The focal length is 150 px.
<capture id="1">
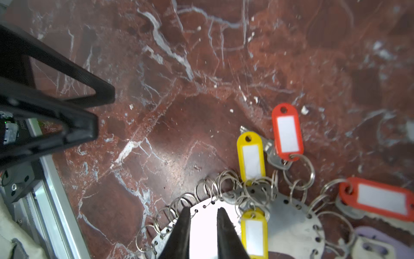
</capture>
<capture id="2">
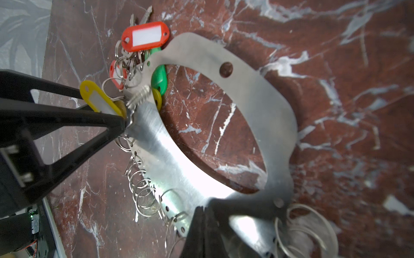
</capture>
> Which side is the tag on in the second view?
left
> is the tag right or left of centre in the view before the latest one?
right
